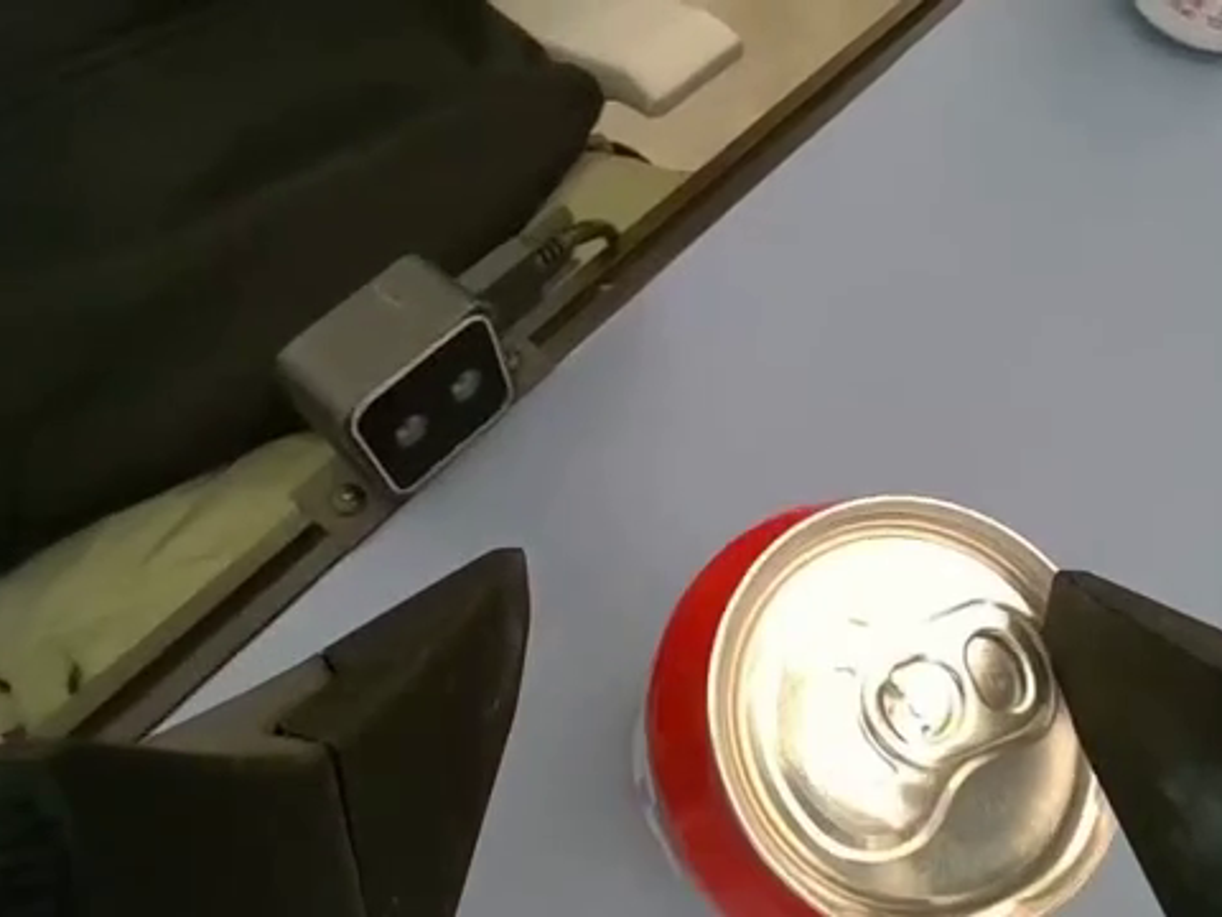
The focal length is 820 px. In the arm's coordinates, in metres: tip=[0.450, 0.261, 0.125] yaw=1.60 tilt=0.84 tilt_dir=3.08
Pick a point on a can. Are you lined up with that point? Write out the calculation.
Can: pixel (892, 701)
Spot straight below the gripper: (813, 604)
Error right in the image ≈ 0.010 m
Error up in the image ≈ -0.012 m
Image right, in the arm's axes = (cos(yaw), sin(yaw)) = (cos(1.60), sin(1.60)) = (-0.029, 1.000)
Image up, in the arm's axes = (-sin(yaw), cos(yaw)) = (-1.000, -0.029)
Move = error right * image right + error up * image up = 0.010 * (-0.029, 1.000) + (-0.012) * (-1.000, -0.029) = (0.012, 0.010) m
Goal = tip + move = (0.450, 0.261) + (0.012, 0.010) = (0.462, 0.271) m
Length of the move = sqrt(0.012^2 + 0.010^2) = 0.016 m
Lined up (within 0.02 m)? 0.016 < 0.02, so yes
